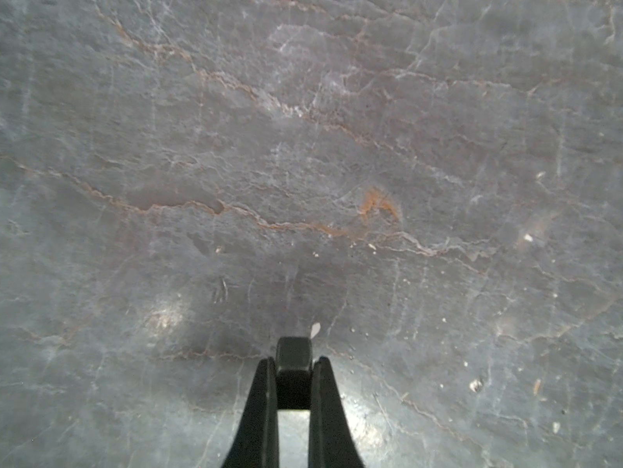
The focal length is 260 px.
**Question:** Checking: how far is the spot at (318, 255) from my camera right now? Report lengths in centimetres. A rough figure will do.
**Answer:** 12 centimetres.

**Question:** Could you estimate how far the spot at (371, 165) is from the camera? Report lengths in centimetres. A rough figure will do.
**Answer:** 12 centimetres.

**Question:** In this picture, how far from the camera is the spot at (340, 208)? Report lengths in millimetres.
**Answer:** 117 millimetres.

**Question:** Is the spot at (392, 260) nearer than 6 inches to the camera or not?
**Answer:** Yes.

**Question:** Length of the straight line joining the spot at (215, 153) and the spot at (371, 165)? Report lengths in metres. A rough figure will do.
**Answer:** 0.07 metres.

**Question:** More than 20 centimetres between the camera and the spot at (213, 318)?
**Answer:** No.

